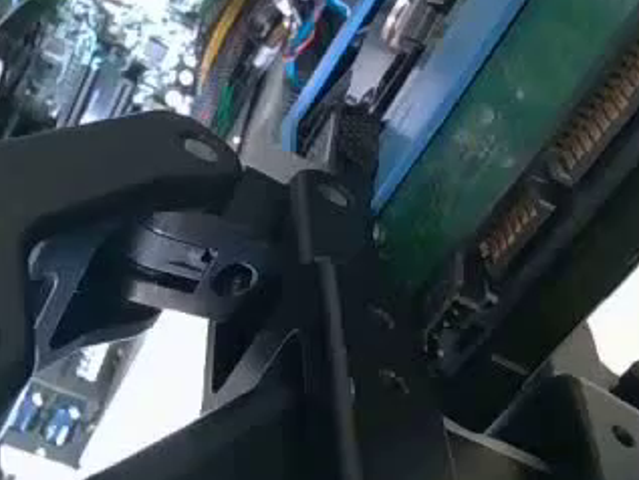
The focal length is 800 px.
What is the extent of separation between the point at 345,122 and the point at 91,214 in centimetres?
6.7

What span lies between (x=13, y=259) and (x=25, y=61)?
0.379 metres

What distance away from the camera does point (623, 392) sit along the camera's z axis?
0.372 ft

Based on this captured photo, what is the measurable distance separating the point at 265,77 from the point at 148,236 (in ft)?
1.056

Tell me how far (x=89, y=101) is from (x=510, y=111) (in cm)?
37.8

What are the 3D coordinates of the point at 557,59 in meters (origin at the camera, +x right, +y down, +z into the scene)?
(0.032, -0.024, 0.104)

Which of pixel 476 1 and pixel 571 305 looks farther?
pixel 476 1

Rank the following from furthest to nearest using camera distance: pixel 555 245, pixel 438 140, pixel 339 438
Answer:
pixel 438 140 → pixel 555 245 → pixel 339 438

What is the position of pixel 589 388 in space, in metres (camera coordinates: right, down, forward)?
(0.034, 0.018, 0.098)

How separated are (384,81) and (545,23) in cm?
4.8

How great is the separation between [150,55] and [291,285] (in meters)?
0.363

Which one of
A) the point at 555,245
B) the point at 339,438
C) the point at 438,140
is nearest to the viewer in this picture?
the point at 339,438

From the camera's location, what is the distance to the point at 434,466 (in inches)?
2.91

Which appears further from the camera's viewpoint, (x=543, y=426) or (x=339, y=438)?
(x=543, y=426)

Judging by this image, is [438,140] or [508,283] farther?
[438,140]

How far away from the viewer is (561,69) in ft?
0.335

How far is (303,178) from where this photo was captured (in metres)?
0.116

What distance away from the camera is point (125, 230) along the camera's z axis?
9.9cm

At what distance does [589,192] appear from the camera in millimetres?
94

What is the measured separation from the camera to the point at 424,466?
73mm

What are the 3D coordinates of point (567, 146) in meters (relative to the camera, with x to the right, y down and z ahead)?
(0.031, -0.012, 0.098)

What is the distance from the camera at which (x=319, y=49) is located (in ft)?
1.124

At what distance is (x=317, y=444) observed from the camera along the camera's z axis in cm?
7.6
